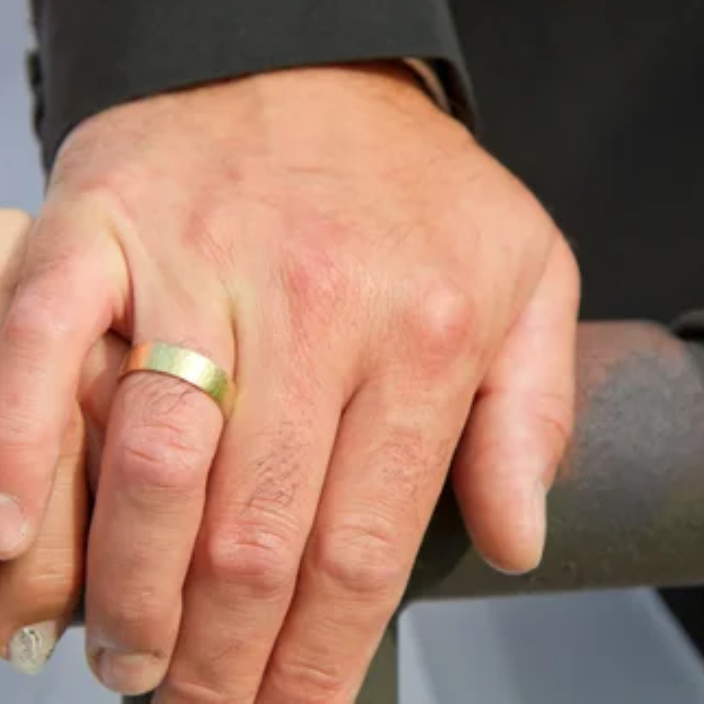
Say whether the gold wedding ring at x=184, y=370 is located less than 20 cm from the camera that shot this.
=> no
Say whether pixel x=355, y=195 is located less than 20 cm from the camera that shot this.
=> no
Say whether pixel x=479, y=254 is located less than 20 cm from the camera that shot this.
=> no
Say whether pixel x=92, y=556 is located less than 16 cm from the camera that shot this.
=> no
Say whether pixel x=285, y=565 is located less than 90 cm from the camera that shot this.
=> yes
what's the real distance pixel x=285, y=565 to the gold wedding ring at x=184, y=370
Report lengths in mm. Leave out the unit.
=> 40
